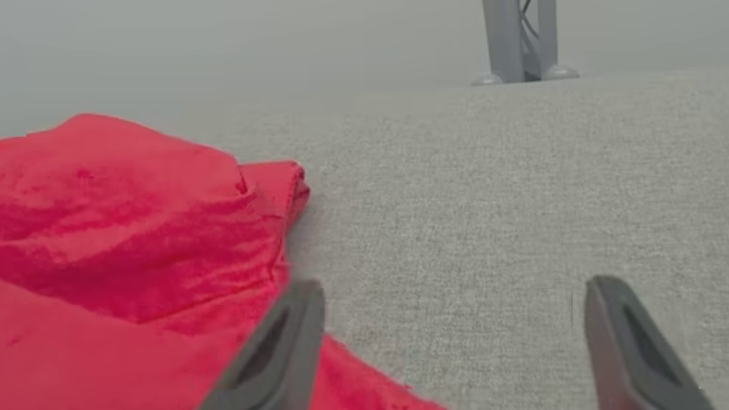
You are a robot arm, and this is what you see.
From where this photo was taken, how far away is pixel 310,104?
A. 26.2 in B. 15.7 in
B. 15.7 in
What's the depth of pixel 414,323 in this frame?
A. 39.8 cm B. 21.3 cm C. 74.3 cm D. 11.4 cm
B. 21.3 cm
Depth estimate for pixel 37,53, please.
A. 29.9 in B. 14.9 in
A. 29.9 in
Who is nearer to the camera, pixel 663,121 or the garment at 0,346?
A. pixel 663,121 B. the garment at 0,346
B. the garment at 0,346
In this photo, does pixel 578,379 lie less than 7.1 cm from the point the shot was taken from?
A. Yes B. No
B. No
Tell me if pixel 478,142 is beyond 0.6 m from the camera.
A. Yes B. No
B. No
